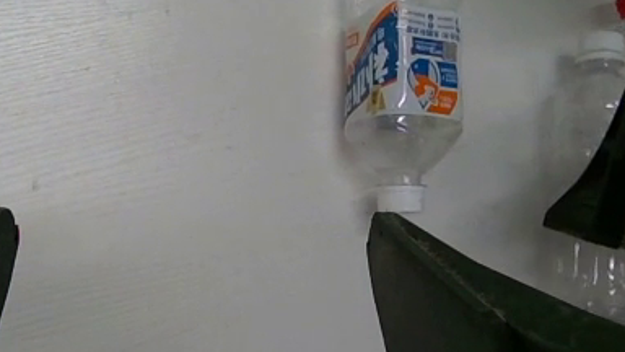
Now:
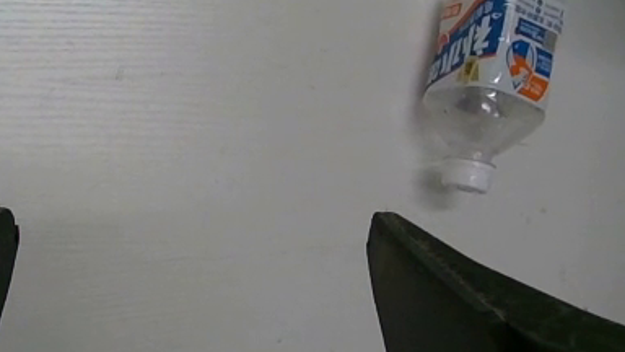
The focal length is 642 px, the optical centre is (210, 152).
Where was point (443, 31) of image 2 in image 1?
[349, 61]
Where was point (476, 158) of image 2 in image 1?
[405, 182]
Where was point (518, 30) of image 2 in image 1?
[414, 49]
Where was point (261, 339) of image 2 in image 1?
out of view
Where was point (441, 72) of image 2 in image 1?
[354, 103]
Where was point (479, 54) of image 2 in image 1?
[381, 82]
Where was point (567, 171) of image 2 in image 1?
[511, 162]
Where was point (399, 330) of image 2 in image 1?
on the gripper
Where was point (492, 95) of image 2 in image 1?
[401, 120]
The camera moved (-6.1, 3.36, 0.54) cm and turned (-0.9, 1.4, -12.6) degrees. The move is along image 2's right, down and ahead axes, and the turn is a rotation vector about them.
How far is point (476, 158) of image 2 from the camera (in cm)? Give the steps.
Same point in image 1: (405, 182)
Lens distortion: small
Corrected for the turn = (405, 182) rotated by (0.9, -1.4, 12.6) degrees = (378, 212)
Disparity in x = 378 - 476 = -98 px
Pixels from centre = 378 - 210 = 168 px
Depth = (focal length · move right - pixels from centre · move ahead) / disparity = (642 · (-6.1) - 168 · 0.54) / (-98) = (-3916.2 - 90.72) / (-98) = -4006.92 / (-98) = 40.9 cm
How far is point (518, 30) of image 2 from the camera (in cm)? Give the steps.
Same point in image 1: (414, 49)
Lens distortion: small
Corrected for the turn = (414, 49) rotated by (0.9, -1.4, 12.6) degrees = (416, 85)
Disparity in x = 416 - 518 = -102 px
Pixels from centre = 416 - 210 = 206 px
Depth = (focal length · move right - pixels from centre · move ahead) / disparity = (642 · (-6.1) - 206 · 0.54) / (-102) = (-3916.2 - 111.24) / (-102) = -4027.44 / (-102) = 39.5 cm
